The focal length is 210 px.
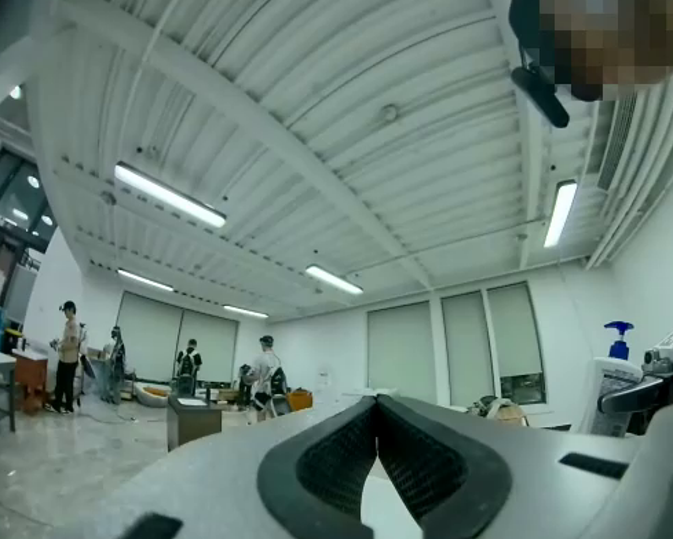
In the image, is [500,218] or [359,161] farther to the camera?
[500,218]

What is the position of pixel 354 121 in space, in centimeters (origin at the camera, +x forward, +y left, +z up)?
(141.8, -10.4, 111.0)

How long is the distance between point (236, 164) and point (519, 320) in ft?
14.607

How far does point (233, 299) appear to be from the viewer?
534.5 cm

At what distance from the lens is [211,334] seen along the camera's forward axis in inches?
213.86

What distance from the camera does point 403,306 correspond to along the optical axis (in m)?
4.068

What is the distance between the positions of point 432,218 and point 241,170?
6.833 ft

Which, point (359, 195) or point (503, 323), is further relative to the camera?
point (503, 323)

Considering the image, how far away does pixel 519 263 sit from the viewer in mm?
2642

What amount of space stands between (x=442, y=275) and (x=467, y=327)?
1.074m

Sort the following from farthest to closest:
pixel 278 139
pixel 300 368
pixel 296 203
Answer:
1. pixel 300 368
2. pixel 296 203
3. pixel 278 139

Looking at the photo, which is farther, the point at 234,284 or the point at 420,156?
the point at 234,284

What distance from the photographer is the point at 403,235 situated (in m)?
2.605

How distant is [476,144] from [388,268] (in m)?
2.283

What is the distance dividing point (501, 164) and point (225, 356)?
7.127 metres

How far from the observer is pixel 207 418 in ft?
5.407

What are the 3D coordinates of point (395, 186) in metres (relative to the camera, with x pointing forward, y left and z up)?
(1.937, -0.558, 0.820)

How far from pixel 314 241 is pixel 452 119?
6.984 feet

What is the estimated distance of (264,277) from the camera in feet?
13.189

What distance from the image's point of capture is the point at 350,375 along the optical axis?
163.80 inches

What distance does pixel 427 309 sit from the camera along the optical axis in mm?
3740

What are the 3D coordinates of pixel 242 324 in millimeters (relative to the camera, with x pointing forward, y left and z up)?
(5987, 2854, -1600)

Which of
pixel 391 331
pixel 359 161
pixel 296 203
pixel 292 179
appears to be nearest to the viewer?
pixel 359 161
